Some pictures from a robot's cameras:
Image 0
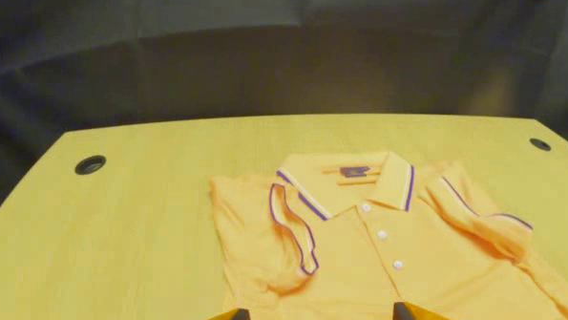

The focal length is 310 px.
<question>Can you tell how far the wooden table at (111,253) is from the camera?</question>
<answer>Around 11.0 inches</answer>
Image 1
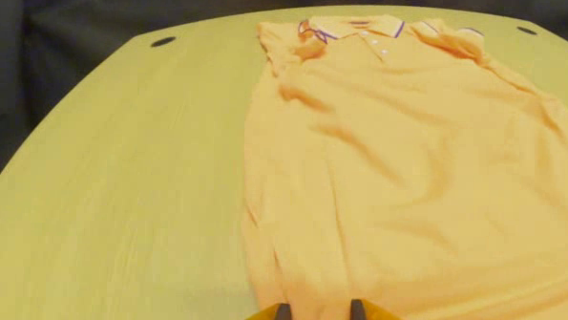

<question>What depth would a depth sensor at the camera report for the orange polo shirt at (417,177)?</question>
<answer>Around 8.4 inches</answer>
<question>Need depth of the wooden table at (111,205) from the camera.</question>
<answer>Around 9.3 inches</answer>
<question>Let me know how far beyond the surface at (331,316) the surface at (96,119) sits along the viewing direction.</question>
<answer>Around 8.8 inches</answer>
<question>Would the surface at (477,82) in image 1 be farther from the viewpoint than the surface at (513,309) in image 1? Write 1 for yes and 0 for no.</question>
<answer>1</answer>
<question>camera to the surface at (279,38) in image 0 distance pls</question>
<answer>Around 20.8 inches</answer>
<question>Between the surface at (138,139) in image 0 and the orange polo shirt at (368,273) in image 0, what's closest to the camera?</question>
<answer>The orange polo shirt at (368,273) in image 0</answer>
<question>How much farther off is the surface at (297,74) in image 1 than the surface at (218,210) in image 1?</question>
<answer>Around 5.2 inches</answer>
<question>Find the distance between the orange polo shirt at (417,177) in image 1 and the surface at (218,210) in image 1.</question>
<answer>Around 6.0 inches</answer>
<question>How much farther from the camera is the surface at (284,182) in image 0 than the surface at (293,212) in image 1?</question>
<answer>6.4 inches</answer>
